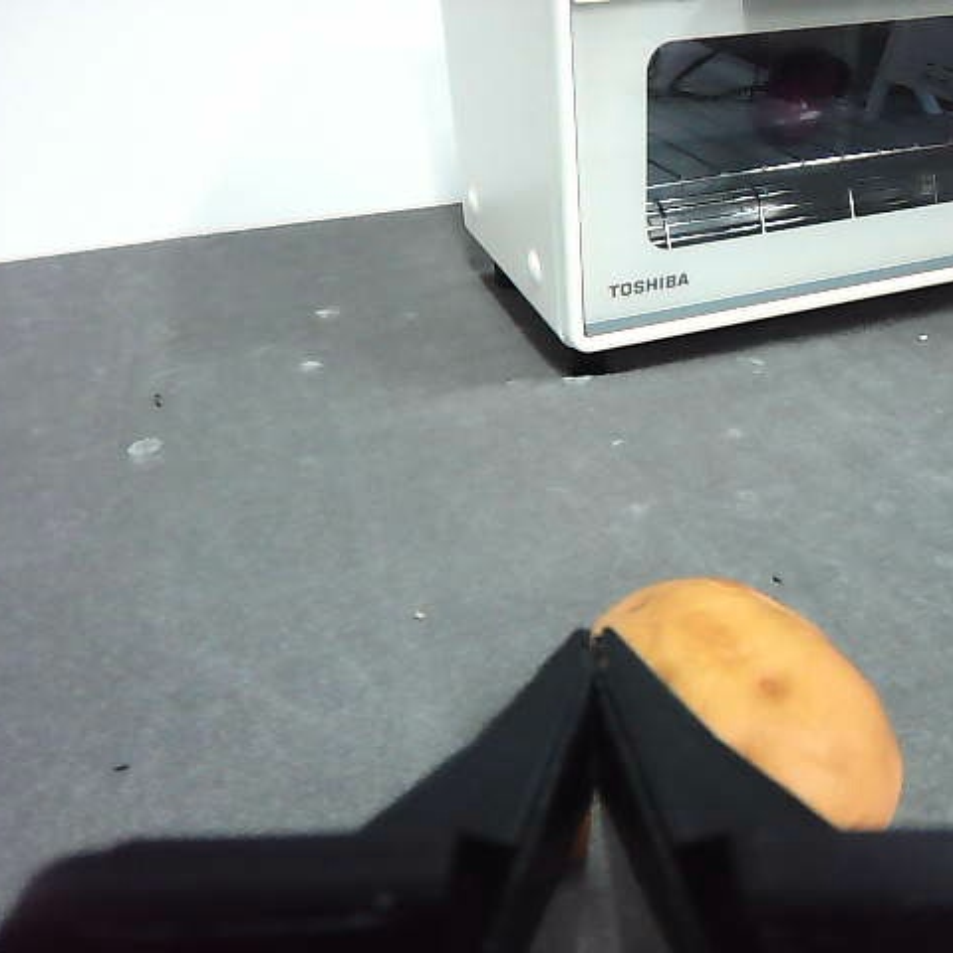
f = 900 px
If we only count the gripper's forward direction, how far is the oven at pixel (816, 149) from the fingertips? ~35.7 cm
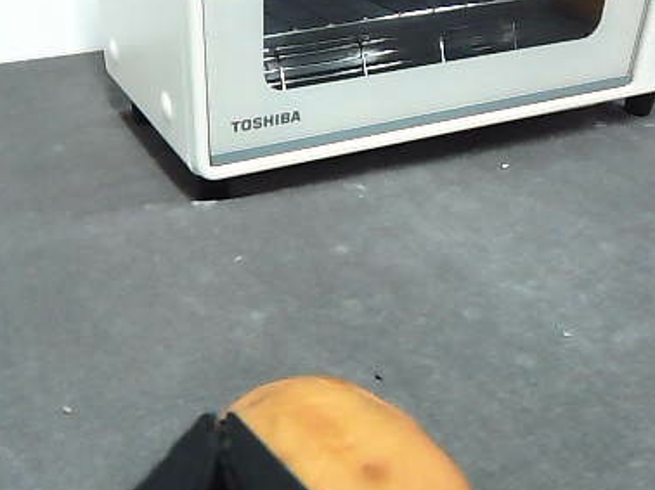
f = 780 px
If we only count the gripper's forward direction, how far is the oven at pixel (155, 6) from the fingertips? ~35.4 cm
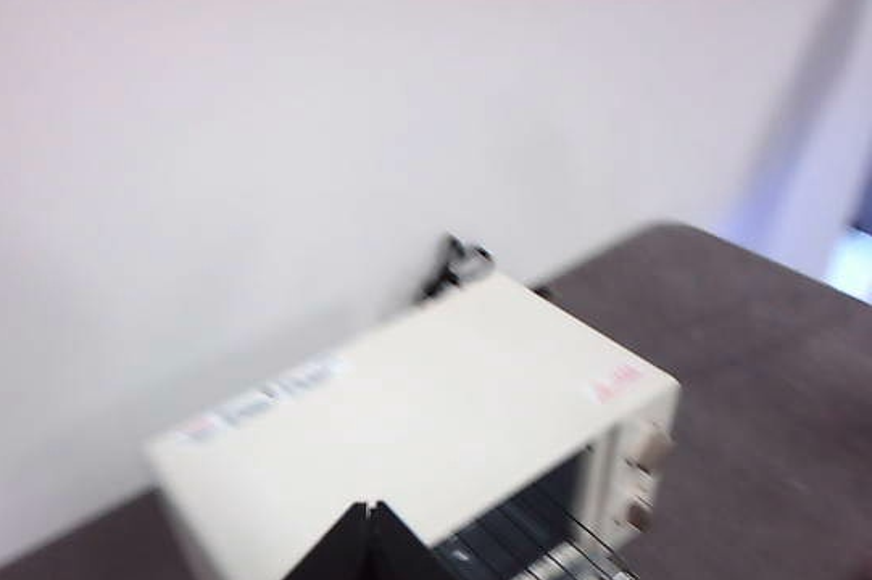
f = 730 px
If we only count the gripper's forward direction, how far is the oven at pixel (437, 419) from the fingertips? ~38.9 cm
